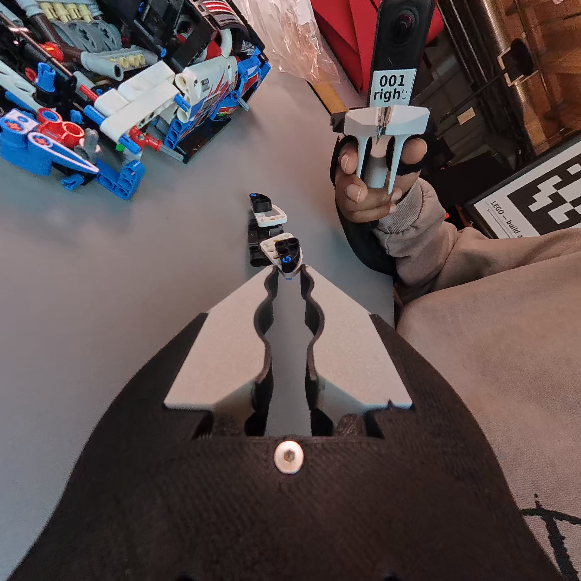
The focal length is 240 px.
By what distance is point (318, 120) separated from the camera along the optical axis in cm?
48.0

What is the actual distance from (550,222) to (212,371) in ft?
2.818

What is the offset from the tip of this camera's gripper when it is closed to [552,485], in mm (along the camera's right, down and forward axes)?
(178, 147, 13)

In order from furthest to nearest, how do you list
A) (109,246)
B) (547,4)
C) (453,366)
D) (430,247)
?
(547,4) → (430,247) → (453,366) → (109,246)

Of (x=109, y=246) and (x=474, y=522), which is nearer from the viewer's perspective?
(x=474, y=522)

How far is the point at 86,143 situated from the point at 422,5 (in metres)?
0.276

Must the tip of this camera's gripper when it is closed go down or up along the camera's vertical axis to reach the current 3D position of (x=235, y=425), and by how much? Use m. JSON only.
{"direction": "down", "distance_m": 0.047}

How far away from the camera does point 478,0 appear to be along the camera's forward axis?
417.1 centimetres

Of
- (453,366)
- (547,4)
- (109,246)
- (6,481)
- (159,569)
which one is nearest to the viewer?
(159,569)

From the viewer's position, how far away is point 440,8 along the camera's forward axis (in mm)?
4184

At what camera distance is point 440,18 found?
696mm

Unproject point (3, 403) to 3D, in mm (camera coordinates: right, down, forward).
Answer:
(-96, 38, 81)

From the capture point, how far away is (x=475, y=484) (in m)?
0.050

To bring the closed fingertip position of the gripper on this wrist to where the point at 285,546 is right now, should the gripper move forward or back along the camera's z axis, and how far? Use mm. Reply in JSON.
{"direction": "back", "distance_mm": 113}

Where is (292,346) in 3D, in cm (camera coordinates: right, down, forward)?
(0.2, 4.3, 18.6)

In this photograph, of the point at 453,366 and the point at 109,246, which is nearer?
the point at 109,246

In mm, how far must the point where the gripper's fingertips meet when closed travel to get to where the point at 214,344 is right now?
82

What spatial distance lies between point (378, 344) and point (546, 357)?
0.815 ft

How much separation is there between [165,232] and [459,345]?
0.303m

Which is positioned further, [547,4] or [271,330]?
[547,4]

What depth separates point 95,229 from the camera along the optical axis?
123 millimetres

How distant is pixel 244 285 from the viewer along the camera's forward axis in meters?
0.113

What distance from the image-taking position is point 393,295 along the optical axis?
1.255 ft

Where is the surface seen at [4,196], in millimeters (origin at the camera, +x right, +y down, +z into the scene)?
(-120, -40, 103)

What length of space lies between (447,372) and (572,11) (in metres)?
6.674

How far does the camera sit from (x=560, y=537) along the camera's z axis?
0.151 meters

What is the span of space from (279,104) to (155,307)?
38.1 centimetres
